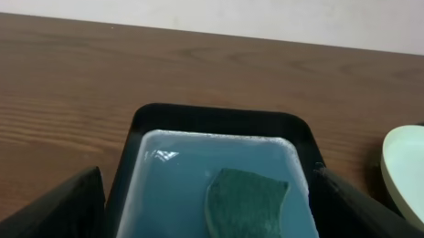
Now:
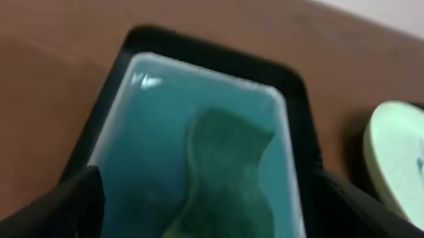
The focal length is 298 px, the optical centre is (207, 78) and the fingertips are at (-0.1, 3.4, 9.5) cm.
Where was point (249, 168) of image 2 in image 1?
[269, 223]
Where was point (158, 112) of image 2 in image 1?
[174, 185]
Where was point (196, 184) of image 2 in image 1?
out of view
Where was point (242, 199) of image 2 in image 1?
out of view
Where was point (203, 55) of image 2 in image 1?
[207, 121]
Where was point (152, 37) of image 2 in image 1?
[157, 115]
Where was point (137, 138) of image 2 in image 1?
[157, 216]
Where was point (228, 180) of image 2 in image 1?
out of view
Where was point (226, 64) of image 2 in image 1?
[230, 125]
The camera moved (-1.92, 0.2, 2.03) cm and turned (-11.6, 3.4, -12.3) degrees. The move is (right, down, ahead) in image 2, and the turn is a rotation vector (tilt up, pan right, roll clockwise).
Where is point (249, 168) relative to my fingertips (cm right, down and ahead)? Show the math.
In image 1: (269, 223)
Lens distortion: small
Corrected for the turn = (269, 223) rotated by (11.6, -3.4, 12.3) degrees = (223, 161)
Parallax in x = 223 - 249 = -26 px
Pixels from centre = 223 - 207 = 16 px
Depth = (focal length · move right - pixels from centre · move ahead) / parallax = (298 · (-1.92) - 16 · 2.03) / (-26) = (-572.16 - 32.48) / (-26) = -604.64 / (-26) = 23.3 cm
Right of the camera = (x - centre x) · depth / focal length = (249 - 207) · 23.3 / 298 = 3.3 cm
Down from the camera = (y - centre y) · depth / focal length = (168 - 78) · 23.3 / 298 = 7.0 cm
From the fingertips = (right, down, depth) - fingertips = (3.3, 7.0, 23.3) - (-0.1, 3.4, 9.5) = (3.4, 3.6, 13.8) cm
Between the fingers? no
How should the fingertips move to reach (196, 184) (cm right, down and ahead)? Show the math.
In image 1: out of view, so can't triangulate
Depth by eye ≈ 21.4 cm
Right of the camera = (x - centre x) · depth / focal length = (196 - 207) · 21.4 / 298 = -0.8 cm
Down from the camera = (y - centre y) · depth / focal length = (184 - 78) · 21.4 / 298 = 7.6 cm
From the fingertips = (right, down, depth) - fingertips = (-0.8, 7.6, 21.4) - (-0.1, 3.4, 9.5) = (-0.7, 4.2, 11.9) cm
Between the fingers? no
